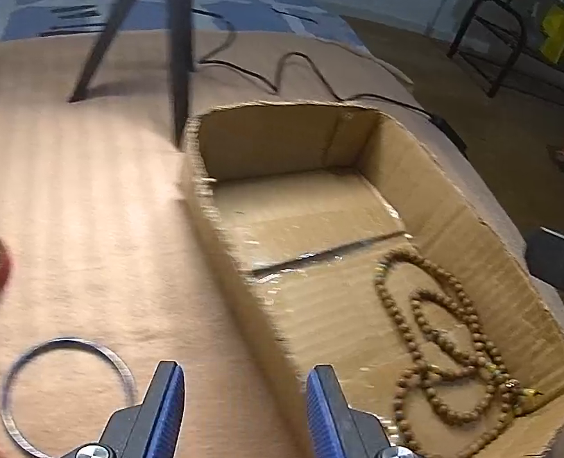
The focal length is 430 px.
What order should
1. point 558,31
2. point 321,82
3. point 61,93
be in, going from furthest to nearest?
point 558,31, point 321,82, point 61,93

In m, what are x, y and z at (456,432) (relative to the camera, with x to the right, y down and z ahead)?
(0.107, 0.118, 0.219)

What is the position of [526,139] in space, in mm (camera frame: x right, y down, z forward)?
(946, -361, 1430)

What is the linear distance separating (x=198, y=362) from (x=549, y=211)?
1256 millimetres

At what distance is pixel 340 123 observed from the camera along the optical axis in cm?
31.7

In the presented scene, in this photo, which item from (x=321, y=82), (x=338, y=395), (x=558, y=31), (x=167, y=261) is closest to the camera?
(x=338, y=395)

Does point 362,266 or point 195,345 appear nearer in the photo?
point 195,345

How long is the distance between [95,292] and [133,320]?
2.9 cm

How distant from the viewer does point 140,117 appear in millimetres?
342

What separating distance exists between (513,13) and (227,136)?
66.83 inches

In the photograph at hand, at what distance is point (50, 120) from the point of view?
312 mm

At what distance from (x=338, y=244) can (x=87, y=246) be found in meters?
0.166

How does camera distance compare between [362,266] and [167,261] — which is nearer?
[167,261]

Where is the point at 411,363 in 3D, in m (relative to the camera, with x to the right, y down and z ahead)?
(0.080, 0.080, 0.244)

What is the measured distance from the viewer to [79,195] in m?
0.268

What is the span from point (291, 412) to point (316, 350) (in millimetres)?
49

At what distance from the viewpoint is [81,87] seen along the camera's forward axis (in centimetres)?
33.7

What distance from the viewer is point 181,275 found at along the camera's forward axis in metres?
0.249

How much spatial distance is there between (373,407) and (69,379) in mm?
163

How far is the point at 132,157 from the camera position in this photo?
308mm

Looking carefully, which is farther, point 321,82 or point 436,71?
point 436,71

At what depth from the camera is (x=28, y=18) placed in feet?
1.502

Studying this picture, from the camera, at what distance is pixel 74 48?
1.279 ft
